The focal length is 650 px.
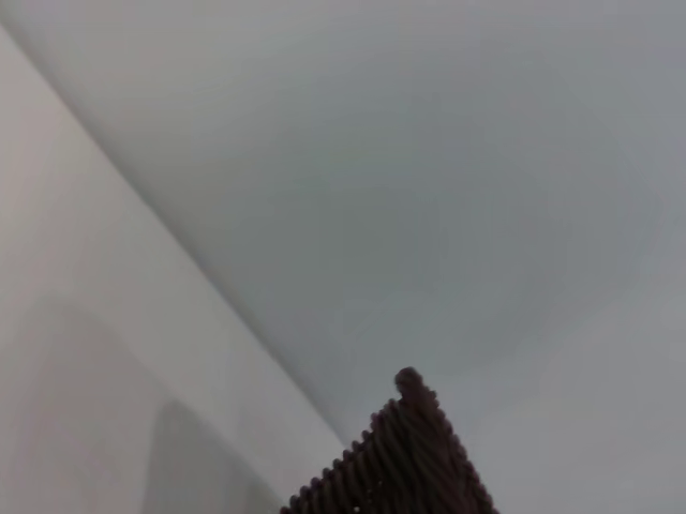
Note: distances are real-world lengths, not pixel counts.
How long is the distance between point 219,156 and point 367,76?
0.329ft

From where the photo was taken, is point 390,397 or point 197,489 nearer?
point 197,489

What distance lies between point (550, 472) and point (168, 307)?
0.446 metres

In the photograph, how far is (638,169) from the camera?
0.443 m

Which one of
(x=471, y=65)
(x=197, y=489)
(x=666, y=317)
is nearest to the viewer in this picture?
(x=197, y=489)

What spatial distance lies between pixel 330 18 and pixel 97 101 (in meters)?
0.136

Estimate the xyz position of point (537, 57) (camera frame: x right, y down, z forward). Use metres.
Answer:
(0.118, -0.119, 0.387)

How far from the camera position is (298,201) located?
422 mm

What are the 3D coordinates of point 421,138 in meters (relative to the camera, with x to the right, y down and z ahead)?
(0.054, -0.076, 0.410)

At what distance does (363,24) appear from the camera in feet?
1.191

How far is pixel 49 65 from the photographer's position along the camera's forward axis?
35.0 cm

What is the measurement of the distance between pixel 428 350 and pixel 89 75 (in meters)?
0.313

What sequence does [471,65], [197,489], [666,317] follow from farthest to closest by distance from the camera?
[666,317], [471,65], [197,489]

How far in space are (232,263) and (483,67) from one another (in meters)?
0.202

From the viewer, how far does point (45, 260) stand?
260 mm

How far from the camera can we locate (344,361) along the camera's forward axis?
1.668 ft

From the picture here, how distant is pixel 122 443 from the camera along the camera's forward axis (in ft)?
0.821

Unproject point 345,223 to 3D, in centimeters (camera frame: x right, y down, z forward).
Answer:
(0.7, -2.5, 43.7)

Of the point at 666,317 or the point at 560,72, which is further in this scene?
the point at 666,317

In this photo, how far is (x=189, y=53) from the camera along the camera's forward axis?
14.06 inches

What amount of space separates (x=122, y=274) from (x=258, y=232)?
12.7cm

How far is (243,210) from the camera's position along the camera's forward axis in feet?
1.372

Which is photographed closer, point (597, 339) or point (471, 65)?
point (471, 65)
